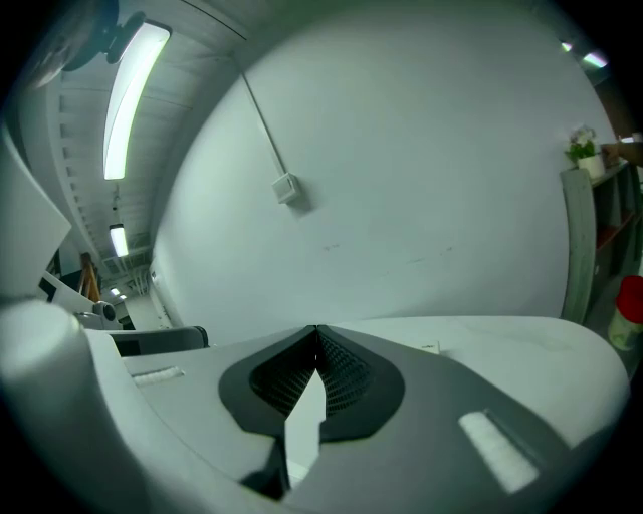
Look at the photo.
What distance separates the spot at pixel <252, 313> from the camera? Roughly 0.841 m
Work out which of the spot at pixel <453, 183> and the spot at pixel <272, 232> is closer to the camera. The spot at pixel <453, 183>
I need to know: is the spot at pixel <400, 252> over 0.69 m from the camera? Write 1 for yes and 0 for no. 0
What depth does the camera see the spot at pixel <394, 190> at? Roughly 0.398 m
Let me know the depth of the spot at pixel <328, 237>. Roughly 0.522 m
